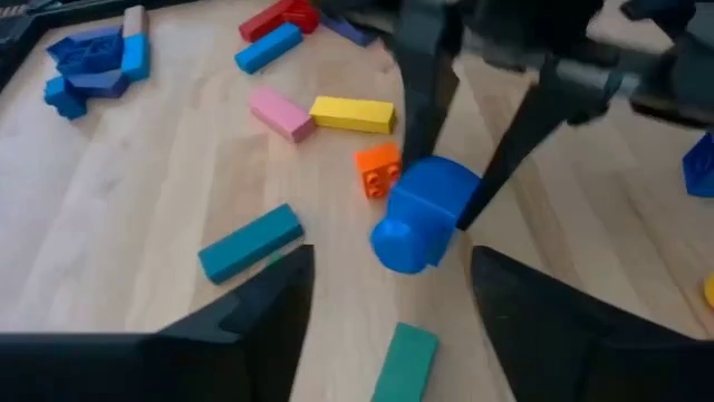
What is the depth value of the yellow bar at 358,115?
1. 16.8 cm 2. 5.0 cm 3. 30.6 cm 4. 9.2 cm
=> 3
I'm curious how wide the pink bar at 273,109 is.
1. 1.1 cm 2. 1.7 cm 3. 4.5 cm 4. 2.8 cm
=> 4
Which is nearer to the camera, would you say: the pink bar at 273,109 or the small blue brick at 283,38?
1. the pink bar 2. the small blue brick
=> 1
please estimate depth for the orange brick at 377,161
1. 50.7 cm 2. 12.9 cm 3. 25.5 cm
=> 3
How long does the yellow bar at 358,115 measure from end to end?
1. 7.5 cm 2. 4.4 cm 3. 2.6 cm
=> 1
